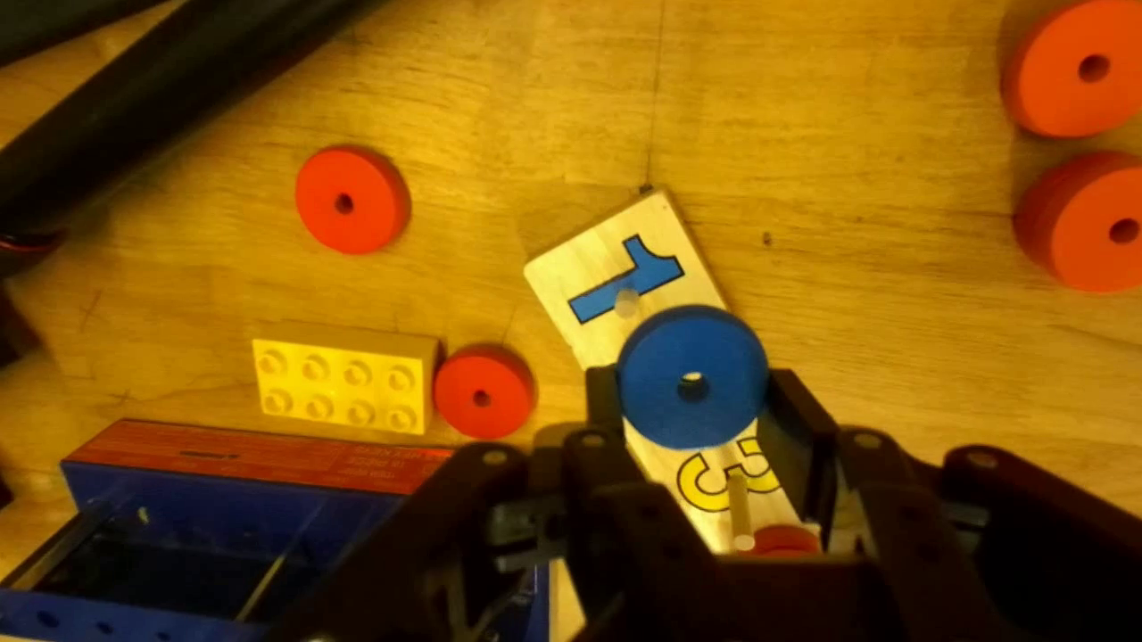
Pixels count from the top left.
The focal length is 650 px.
Question: Which side of the photo, bottom or top, should a crop start from so that the yellow block @ (351, 382) disappears before the orange disc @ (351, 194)?
A. top
B. bottom
Answer: B.

Question: If someone named the wrong side of the orange disc for the blue circle from the camera's view, which side would a correction say: right or left?
A. left
B. right
Answer: B.

Question: If the blue circle and the yellow block @ (351, 382) were packed in a box in reverse order from how the photo shows them, which side would the blue circle be on, left or right?
A. left
B. right
Answer: A.

Question: If this photo were mirrored side-to-side, on which side of centre would the orange disc be: left or right?
A. right
B. left
Answer: A.

Question: Cropping slivers off the image's upper edge, which object is lost sooner, the orange disc or the yellow block @ (351, 382)?
A. the yellow block
B. the orange disc
Answer: B.

